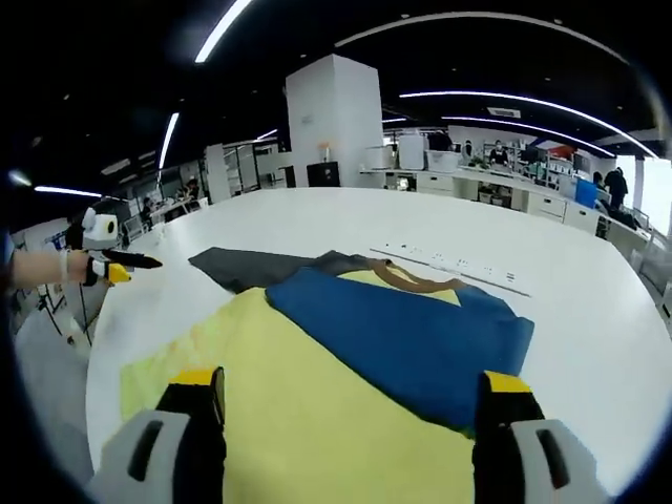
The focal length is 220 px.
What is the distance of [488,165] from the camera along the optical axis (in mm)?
3347

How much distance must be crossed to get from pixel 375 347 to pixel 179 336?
0.834 feet

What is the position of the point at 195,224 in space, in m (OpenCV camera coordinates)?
(-0.705, -0.203, 0.836)

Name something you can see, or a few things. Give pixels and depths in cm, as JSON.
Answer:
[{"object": "blue cloth", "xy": [420, 336], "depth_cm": 19.5}, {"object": "white pillar", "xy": [331, 121], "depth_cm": 222.4}, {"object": "grey cloth", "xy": [246, 268], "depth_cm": 38.0}, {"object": "thin pale strip", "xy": [448, 270], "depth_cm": 32.2}, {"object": "yellow cloth", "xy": [294, 408], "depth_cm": 14.8}]

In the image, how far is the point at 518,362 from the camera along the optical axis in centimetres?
14.4

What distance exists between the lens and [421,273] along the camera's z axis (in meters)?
0.320

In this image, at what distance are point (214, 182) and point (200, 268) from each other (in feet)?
19.369

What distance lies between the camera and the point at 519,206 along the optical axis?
3076mm

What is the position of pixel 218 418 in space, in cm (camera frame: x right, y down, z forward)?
(-5.4, 6.3, 6.4)

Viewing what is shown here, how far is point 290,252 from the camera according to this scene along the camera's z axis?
1.410 ft

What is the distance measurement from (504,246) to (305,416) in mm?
468

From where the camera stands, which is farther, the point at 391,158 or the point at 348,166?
the point at 348,166

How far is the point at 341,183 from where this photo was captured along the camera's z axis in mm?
2513

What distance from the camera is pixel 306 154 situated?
108.00 inches

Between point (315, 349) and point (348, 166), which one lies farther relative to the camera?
point (348, 166)

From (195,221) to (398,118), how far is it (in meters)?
5.603

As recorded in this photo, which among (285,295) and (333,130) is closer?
(285,295)

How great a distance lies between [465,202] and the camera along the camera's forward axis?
74.5 centimetres
